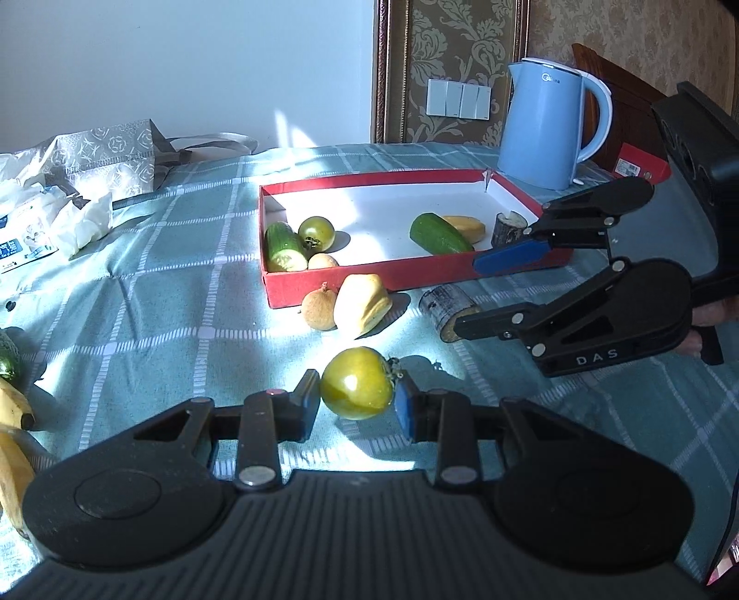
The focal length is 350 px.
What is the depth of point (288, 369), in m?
0.22
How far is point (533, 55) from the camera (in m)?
0.69
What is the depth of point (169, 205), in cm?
41.7
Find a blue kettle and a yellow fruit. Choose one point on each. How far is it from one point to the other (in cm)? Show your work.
Blue kettle: pixel (542, 153), depth ≈ 50.1 cm
Yellow fruit: pixel (355, 382), depth ≈ 13.5 cm
Gap across the image ≈ 42.7 cm
Depth gap = 50.1 - 13.5 = 36.6 cm
Total distance = √(gap across the image² + depth gap²) = √(42.7² + 36.6²) = 56.2 cm
